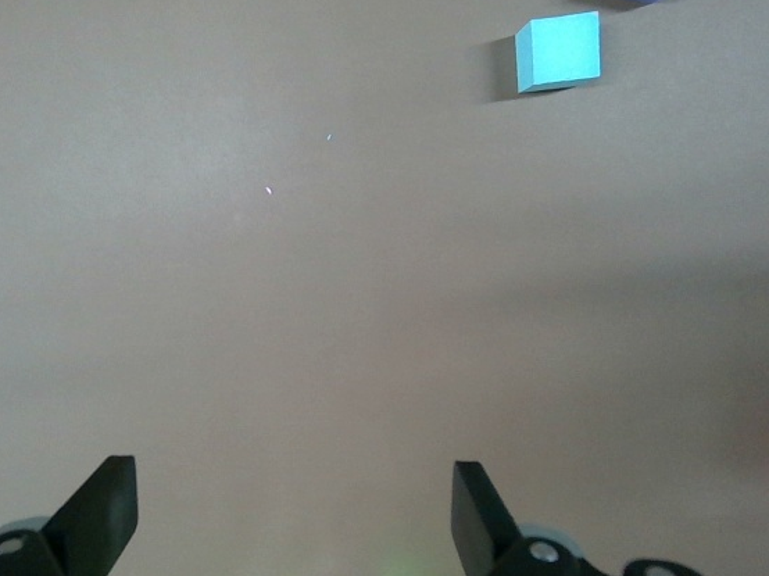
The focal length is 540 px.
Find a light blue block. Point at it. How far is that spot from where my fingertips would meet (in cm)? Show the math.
Where the fingertips would meet: at (295, 488), depth ≈ 16.4 cm
Light blue block: at (557, 49), depth ≈ 50.1 cm
Forward = object depth - fingertip depth = 50.1 - 16.4 = 33.7 cm
Right of the fingertips ≈ 22.4 cm
Down from the fingertips ≈ -28.3 cm
Distance = sqrt(forward^2 + right^2 + down^2) = sqrt(33.7^2 + 22.4^2 + (-28.3)^2) = 49.4 cm
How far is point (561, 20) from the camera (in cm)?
49.6
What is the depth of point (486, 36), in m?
0.56
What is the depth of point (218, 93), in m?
0.59
